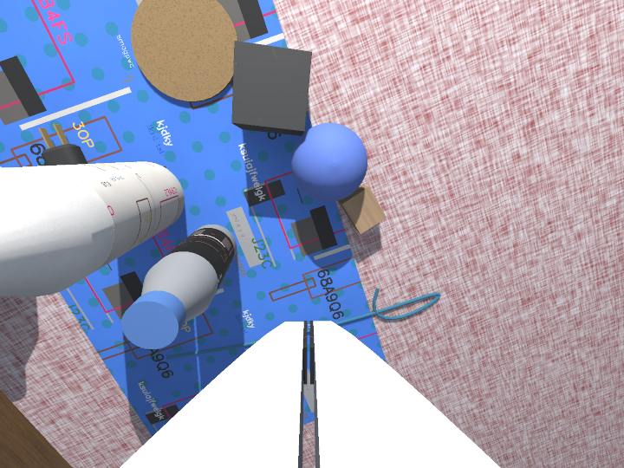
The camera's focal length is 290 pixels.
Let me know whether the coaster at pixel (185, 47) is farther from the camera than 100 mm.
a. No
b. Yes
b

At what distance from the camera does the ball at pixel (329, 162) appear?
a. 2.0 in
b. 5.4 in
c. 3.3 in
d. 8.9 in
d

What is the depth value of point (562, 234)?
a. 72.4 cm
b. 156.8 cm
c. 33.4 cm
c

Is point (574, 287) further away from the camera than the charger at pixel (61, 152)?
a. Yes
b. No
a

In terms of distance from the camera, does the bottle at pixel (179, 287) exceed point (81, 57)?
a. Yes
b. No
b

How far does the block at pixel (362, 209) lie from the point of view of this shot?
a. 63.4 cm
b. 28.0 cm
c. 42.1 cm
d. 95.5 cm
b

